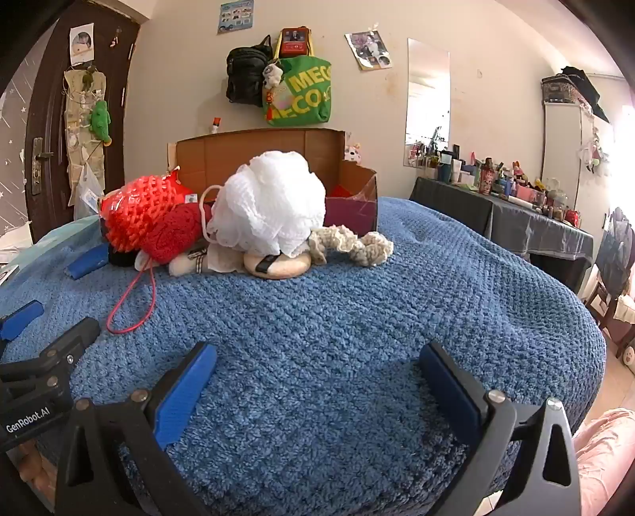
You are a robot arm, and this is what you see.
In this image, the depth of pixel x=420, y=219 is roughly 0.35m.
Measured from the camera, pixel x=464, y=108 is 1.05m away.
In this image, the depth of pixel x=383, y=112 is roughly 1.08m.
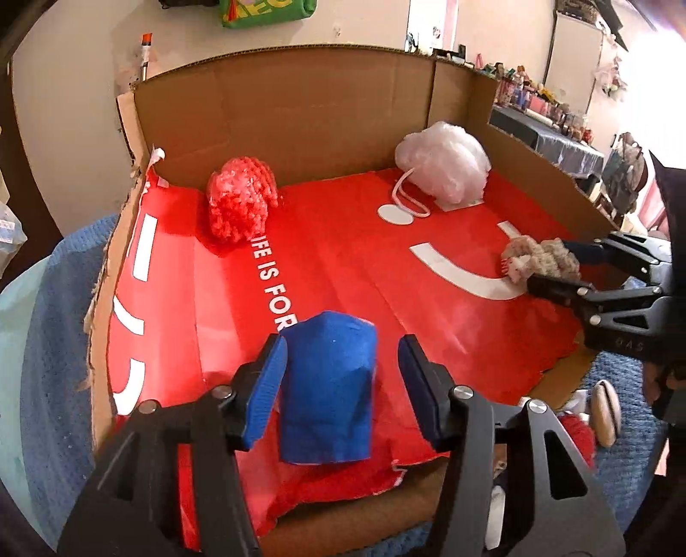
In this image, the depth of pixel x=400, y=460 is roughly 0.09m.
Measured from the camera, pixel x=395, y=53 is 0.18m away.
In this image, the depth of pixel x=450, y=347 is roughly 0.14m.
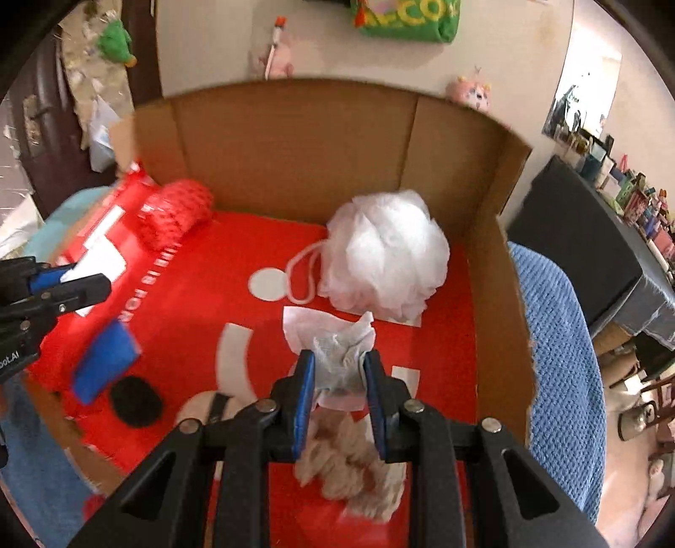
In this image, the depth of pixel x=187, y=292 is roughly 0.19m.
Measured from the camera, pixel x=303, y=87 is 0.14m away.
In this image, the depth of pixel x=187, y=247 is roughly 0.22m.
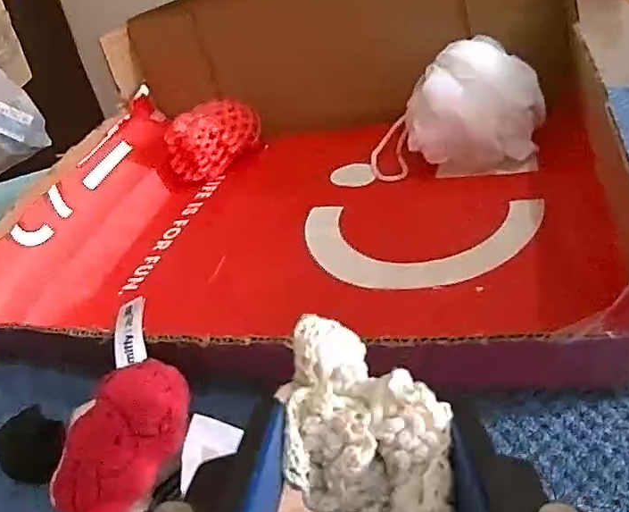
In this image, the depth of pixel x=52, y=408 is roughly 0.26m.
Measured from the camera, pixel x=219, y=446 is 0.19m away.
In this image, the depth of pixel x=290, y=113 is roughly 0.43m.
